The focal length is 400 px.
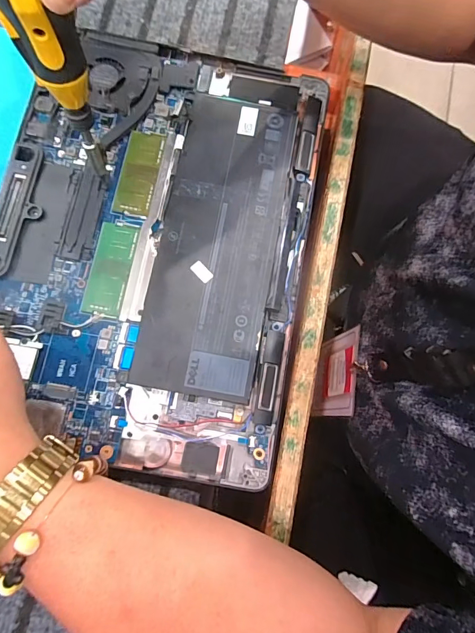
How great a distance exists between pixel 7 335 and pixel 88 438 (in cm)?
9.2

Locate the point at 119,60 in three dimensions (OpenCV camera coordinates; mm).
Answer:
(-96, -206, 337)

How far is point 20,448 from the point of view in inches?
7.63

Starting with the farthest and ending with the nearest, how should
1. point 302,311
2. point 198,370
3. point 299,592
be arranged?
point 302,311 → point 198,370 → point 299,592

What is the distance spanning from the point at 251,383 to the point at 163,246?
4.69 inches

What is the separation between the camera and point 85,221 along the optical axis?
0.301 meters

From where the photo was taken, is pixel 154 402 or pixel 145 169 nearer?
pixel 154 402

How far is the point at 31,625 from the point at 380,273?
41.1cm

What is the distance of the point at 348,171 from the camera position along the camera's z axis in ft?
1.125

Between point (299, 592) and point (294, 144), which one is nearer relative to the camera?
point (299, 592)

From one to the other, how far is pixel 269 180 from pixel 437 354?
0.179m

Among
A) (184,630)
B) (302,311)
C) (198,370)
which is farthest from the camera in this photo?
(302,311)

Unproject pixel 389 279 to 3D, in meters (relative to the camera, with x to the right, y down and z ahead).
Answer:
(0.151, -0.034, 0.393)

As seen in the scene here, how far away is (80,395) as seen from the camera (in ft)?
0.884

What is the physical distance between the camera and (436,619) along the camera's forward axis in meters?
0.212

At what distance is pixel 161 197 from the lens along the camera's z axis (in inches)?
12.10

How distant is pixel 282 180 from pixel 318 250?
0.061 m

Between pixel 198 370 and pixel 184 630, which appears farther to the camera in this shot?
pixel 198 370

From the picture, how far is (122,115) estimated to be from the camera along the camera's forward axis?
0.327 m

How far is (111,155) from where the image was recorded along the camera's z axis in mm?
318

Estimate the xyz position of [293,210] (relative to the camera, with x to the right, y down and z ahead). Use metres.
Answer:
(0.044, -0.080, 0.310)

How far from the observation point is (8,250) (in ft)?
0.959

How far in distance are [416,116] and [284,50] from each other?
0.992ft
